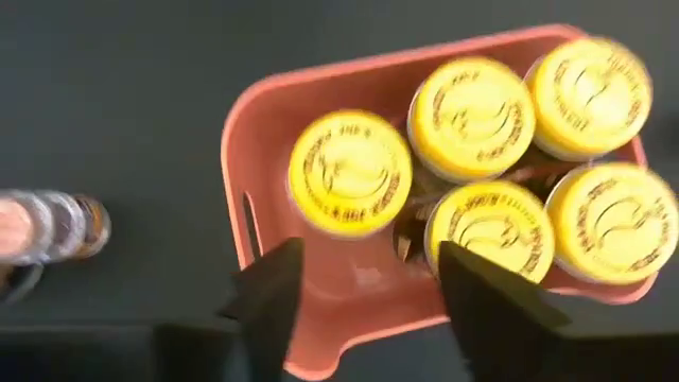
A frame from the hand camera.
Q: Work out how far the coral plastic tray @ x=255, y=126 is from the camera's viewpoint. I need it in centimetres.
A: 18.0 centimetres
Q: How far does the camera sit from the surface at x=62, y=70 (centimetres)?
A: 24.1 centimetres
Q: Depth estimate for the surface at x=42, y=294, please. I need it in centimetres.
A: 22.9 centimetres
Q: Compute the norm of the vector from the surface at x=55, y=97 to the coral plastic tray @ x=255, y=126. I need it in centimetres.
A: 17.0 centimetres
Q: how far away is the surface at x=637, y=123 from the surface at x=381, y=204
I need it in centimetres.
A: 11.0 centimetres
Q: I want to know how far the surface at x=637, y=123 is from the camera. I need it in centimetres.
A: 13.9 centimetres
